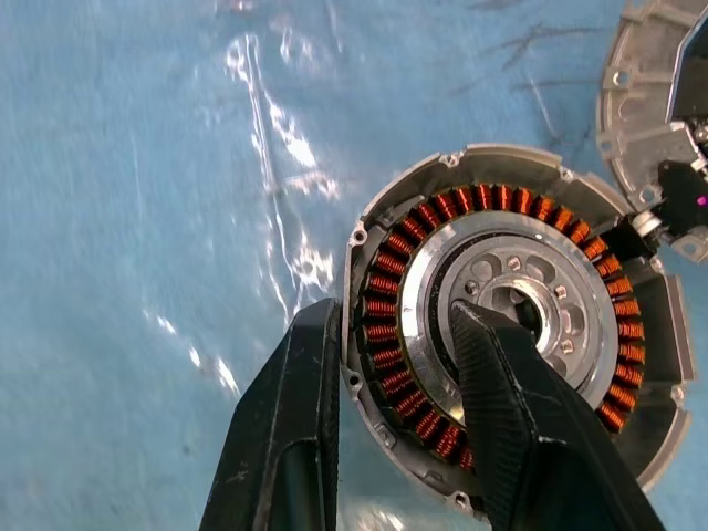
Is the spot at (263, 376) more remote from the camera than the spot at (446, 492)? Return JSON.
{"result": false}

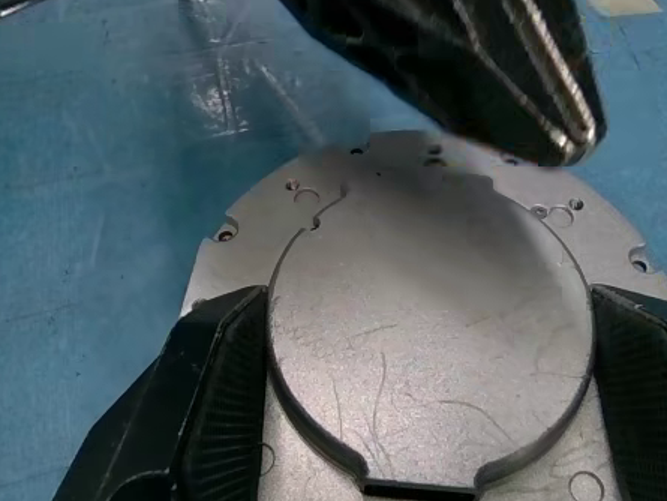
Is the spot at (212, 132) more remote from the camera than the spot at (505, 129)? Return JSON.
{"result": true}

